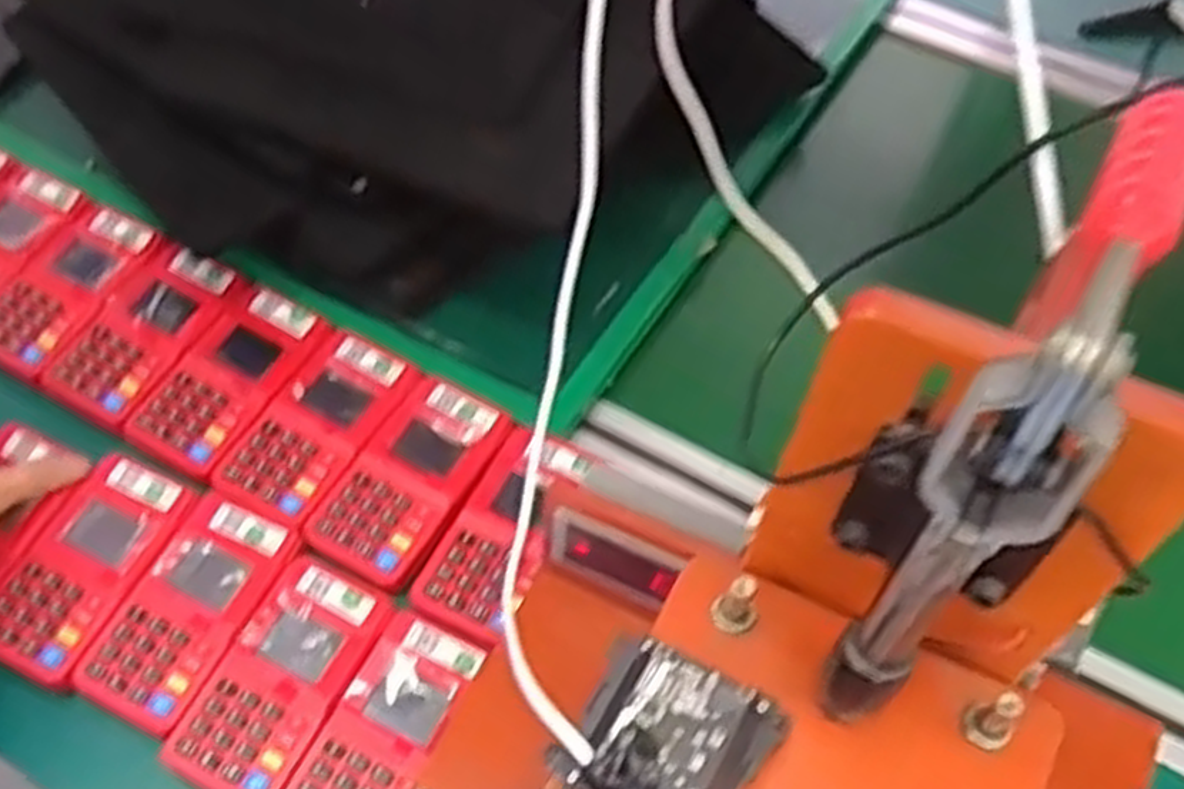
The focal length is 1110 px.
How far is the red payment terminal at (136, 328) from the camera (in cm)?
64.0
